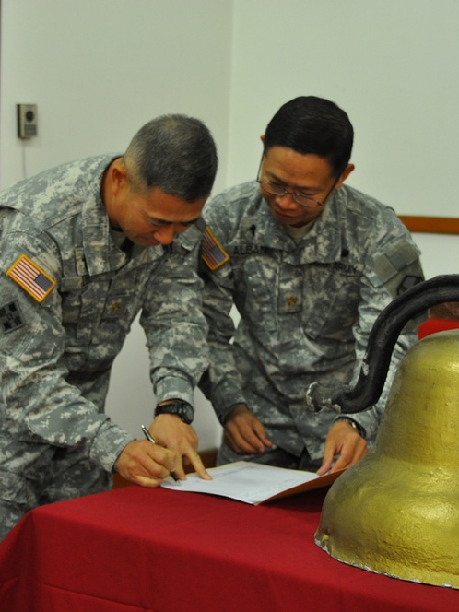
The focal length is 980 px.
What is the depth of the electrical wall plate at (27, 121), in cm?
339.1
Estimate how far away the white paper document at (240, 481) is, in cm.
159.3
